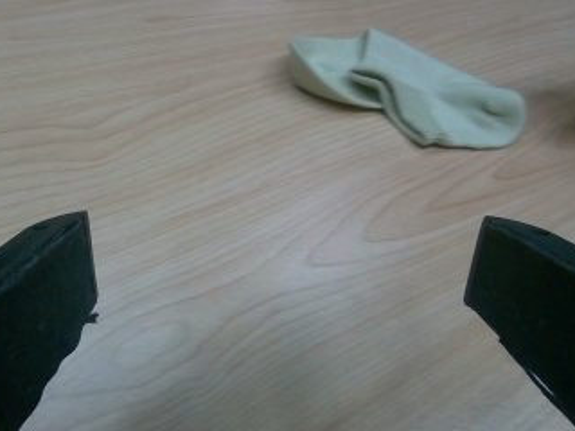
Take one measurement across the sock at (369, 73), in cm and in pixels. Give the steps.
Actual size ≈ 13.9 cm
Endpoints: (292, 39), (514, 138)
Size in pixels = √((514 - 292)² + (138 - 39)²) = 243 px
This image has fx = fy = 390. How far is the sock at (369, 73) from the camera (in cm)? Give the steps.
Distance = focal length · actual size / size in pixels = 390 · 13.9 / 243 = 22.3 cm
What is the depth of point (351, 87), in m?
0.228
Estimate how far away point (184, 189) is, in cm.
17.4
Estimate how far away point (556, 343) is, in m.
0.069
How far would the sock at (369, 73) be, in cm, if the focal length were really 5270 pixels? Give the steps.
Distance = focal length · actual size / size in pixels = 5270 · 13.9 / 243 = 301.5 cm
